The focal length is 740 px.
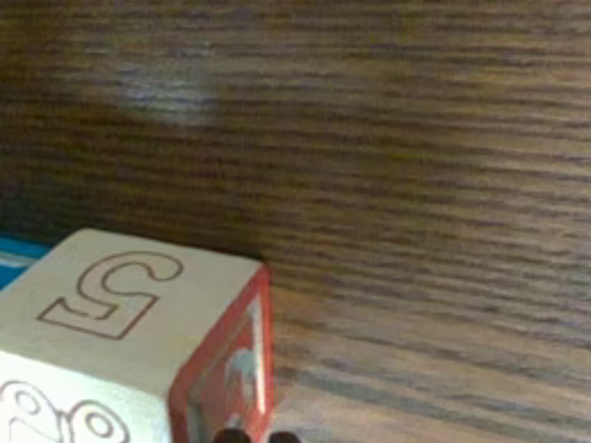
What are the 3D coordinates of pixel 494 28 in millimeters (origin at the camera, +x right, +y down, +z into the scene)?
(22, -21, 81)

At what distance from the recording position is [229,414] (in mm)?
99

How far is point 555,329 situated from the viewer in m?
0.095

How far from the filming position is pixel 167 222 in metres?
0.109

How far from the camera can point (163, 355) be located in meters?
0.087

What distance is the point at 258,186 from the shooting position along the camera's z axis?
3.96 inches

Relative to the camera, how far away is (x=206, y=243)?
0.108m

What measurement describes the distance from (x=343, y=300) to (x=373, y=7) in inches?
1.59

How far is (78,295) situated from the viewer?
0.097m

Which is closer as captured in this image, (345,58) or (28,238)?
(345,58)

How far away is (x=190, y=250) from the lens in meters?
0.106

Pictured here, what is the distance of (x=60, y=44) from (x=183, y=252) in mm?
34

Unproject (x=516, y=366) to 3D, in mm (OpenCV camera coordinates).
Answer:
(29, 19, 99)

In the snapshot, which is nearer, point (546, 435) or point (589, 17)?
point (589, 17)

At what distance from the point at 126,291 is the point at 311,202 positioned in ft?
0.089

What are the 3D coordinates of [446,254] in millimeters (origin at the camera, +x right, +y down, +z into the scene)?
(19, 4, 95)

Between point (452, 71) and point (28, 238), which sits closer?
point (452, 71)

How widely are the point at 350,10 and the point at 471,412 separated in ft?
0.188

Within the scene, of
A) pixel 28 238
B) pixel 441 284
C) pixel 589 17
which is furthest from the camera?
pixel 28 238

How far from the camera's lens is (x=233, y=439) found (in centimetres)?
8.9

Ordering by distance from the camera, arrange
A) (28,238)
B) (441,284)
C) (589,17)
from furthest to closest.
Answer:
(28,238)
(441,284)
(589,17)
